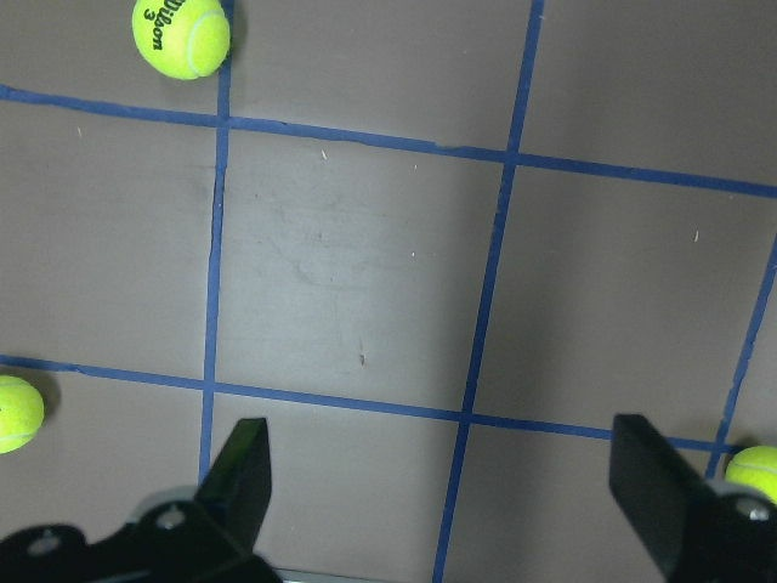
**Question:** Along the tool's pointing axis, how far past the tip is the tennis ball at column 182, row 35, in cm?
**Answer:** Estimated 26.3 cm.

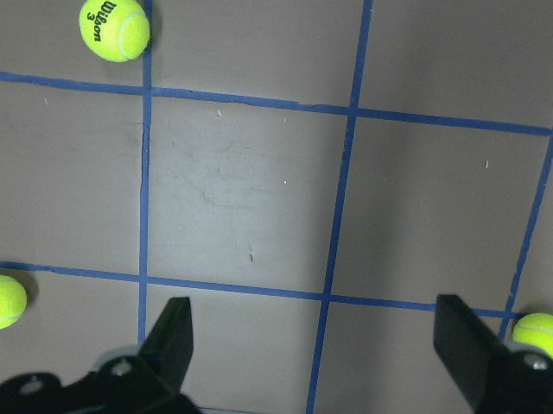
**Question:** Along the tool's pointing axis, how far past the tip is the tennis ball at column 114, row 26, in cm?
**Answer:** Estimated 26.2 cm.

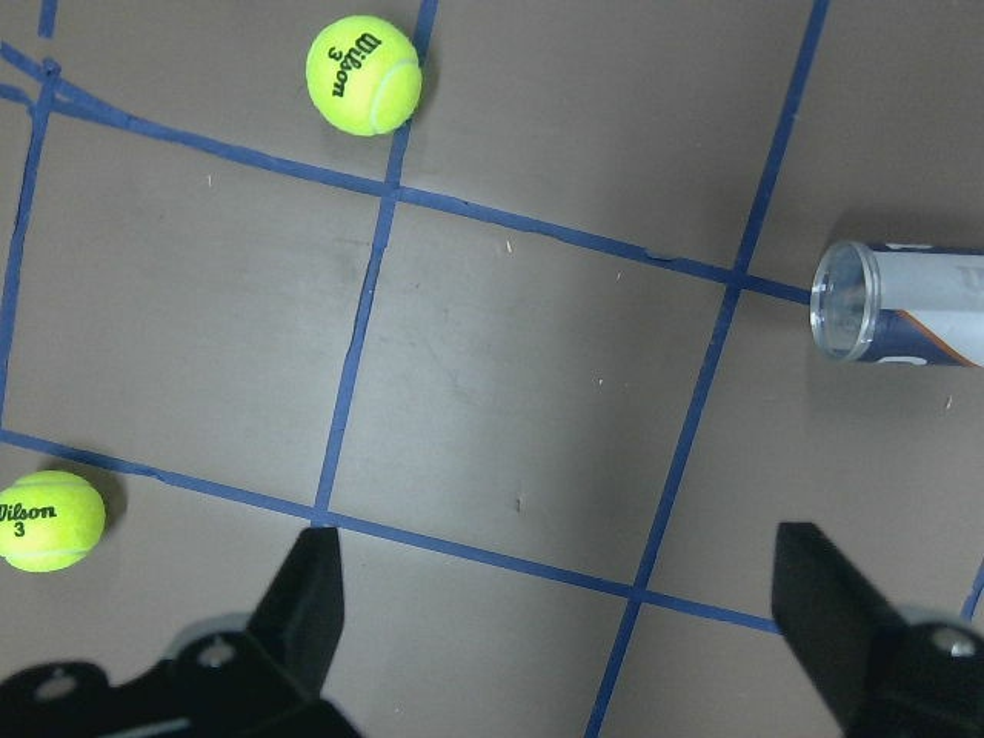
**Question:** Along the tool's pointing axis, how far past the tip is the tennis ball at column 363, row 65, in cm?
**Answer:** Estimated 27.2 cm.

